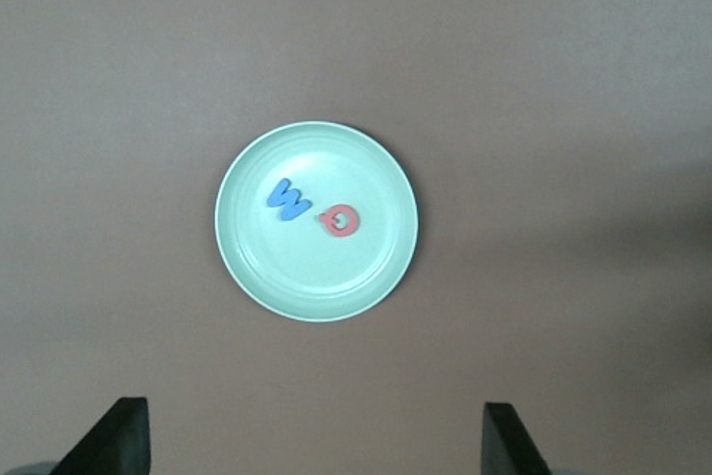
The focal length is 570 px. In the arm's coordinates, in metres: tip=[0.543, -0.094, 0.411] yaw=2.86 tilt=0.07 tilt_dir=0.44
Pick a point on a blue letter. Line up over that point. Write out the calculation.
Blue letter: at (290, 200)
Spot straight below the gripper: (363, 223)
Error right in the picture ≈ -0.074 m
Error up in the picture ≈ 0.024 m
Picture right, in the arm's axes = (cos(yaw), sin(yaw)) = (cos(2.86), sin(2.86)) = (-0.961, 0.278)
Picture up, in the arm's axes = (-sin(yaw), cos(yaw)) = (-0.278, -0.961)
Move = error right × picture right + error up × picture up = -0.074 × (-0.961, 0.278) + 0.024 × (-0.278, -0.961) = (0.064, -0.044) m
Goal = tip + move = (0.543, -0.094) + (0.064, -0.044) = (0.607, -0.138) m
Distance to move = √(0.064² + (-0.044)²) = 0.078 m
Already lined up (within 0.02 m)? 0.078 ≥ 0.02, so no
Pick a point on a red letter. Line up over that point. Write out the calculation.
Red letter: at (339, 222)
Spot straight below the gripper: (363, 223)
Error right in the picture ≈ -0.024 m
Error up in the picture ≈ 0.001 m
Picture right, in the arm's axes = (cos(yaw), sin(yaw)) = (cos(2.86), sin(2.86)) = (-0.961, 0.278)
Picture up, in the arm's axes = (-sin(yaw), cos(yaw)) = (-0.278, -0.961)
Move = error right × picture right + error up × picture up = -0.024 × (-0.961, 0.278) + 0.001 × (-0.278, -0.961) = (0.023, -0.008) m
Goal = tip + move = (0.543, -0.094) + (0.023, -0.008) = (0.566, -0.102) m
Distance to move = √(0.023² + (-0.008)²) = 0.024 m
Already lined up (within 0.02 m)? 0.024 ≥ 0.02, so no
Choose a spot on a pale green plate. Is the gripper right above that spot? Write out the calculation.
Pale green plate: at (317, 275)
Spot straight below the gripper: (363, 223)
Error right in the picture ≈ -0.048 m
Error up in the picture ≈ -0.053 m
Picture right, in the arm's axes = (cos(yaw), sin(yaw)) = (cos(2.86), sin(2.86)) = (-0.961, 0.278)
Picture up, in the arm's axes = (-sin(yaw), cos(yaw)) = (-0.278, -0.961)
Move = error right × picture right + error up × picture up = -0.048 × (-0.961, 0.278) + (-0.053) × (-0.278, -0.961) = (0.061, 0.038) m
Goal = tip + move = (0.543, -0.094) + (0.061, 0.038) = (0.604, -0.056) m
Distance to move = √(0.061² + 0.038²) = 0.072 m
Lined up (within 0.02 m)? 0.072 ≥ 0.02, so no
